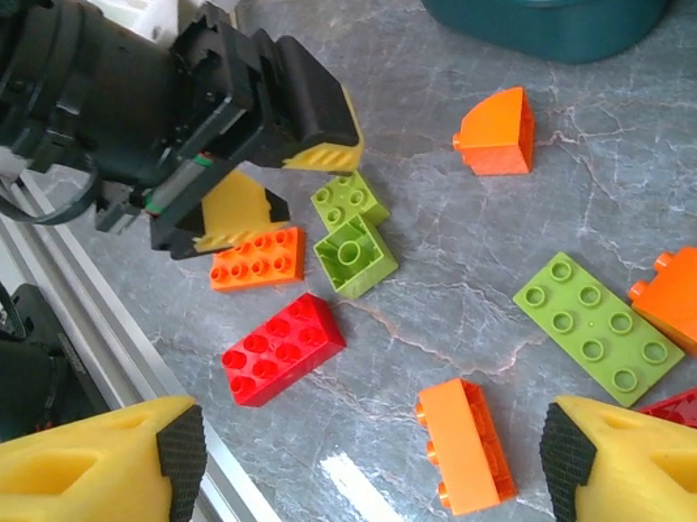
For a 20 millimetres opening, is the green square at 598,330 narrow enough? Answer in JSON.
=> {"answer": false}
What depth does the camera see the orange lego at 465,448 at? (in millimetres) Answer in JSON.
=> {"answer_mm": 198}
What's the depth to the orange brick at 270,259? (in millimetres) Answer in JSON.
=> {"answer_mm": 306}
